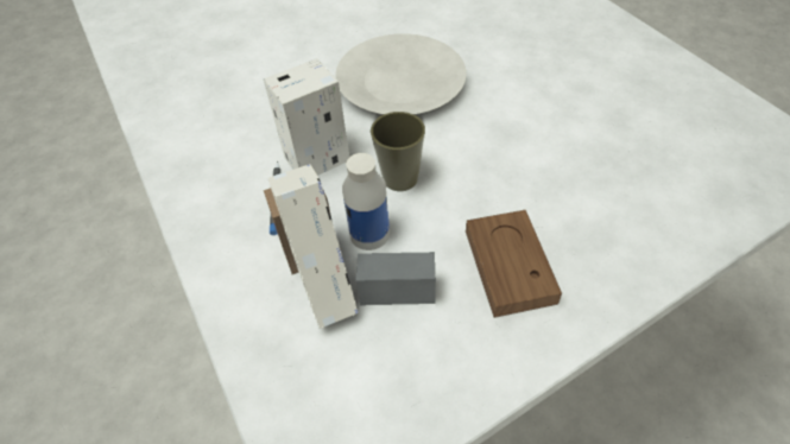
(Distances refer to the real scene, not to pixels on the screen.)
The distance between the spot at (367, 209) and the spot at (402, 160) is 0.090 meters.
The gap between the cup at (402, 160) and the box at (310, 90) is 0.042 meters.
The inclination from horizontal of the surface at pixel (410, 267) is 0°.
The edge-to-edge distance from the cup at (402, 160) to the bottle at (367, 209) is 0.039 meters.
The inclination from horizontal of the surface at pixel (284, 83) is 0°.
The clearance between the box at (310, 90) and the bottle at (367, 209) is 0.095 meters.
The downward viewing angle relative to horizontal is 53°.
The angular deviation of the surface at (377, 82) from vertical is 90°.
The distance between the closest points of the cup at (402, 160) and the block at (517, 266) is 0.092 meters.
